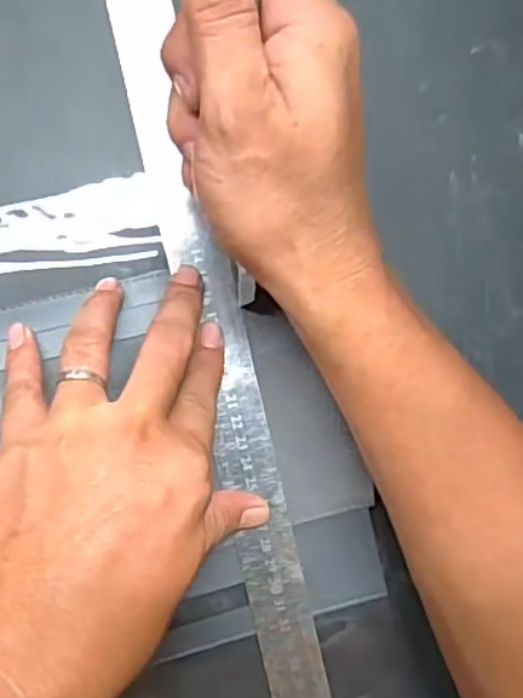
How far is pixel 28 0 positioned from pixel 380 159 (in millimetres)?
176

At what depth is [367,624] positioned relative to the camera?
33.4 centimetres

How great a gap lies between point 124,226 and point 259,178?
3.95 inches

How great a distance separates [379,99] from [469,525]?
0.20 m

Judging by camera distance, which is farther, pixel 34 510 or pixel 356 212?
pixel 356 212

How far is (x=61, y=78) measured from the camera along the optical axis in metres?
0.32

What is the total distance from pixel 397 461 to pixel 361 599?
97mm

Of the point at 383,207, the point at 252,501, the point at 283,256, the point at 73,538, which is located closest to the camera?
the point at 73,538

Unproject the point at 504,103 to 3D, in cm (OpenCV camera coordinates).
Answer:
(11.6, -11.7, 36.2)

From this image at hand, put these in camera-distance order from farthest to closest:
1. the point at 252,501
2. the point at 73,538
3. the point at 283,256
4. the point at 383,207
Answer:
the point at 383,207 > the point at 252,501 > the point at 283,256 > the point at 73,538

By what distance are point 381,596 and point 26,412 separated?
18.9cm

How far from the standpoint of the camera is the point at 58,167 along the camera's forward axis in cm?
32.4

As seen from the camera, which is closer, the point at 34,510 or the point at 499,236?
the point at 34,510

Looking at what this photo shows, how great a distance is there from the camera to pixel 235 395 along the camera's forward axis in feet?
1.08

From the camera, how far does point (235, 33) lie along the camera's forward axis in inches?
9.46

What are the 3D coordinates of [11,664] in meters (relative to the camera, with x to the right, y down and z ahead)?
(-0.077, 0.098, 0.205)

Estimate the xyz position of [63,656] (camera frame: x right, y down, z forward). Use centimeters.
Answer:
(-6.3, 9.7, 21.0)

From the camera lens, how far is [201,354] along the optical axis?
1.030ft

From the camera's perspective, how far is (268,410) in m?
0.33

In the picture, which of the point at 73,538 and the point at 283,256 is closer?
the point at 73,538

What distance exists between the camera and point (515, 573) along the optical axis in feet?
0.86

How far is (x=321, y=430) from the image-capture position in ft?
1.09
